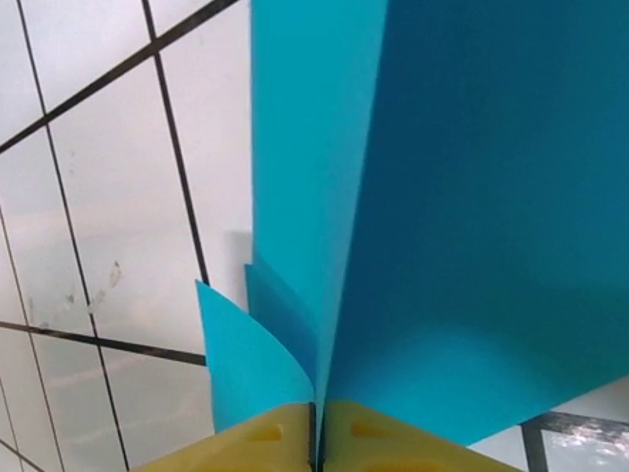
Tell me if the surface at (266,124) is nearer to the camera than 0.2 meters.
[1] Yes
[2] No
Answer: 1
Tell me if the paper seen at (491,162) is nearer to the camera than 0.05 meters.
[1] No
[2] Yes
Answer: 1
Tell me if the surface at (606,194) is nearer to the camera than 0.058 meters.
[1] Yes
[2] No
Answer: 2
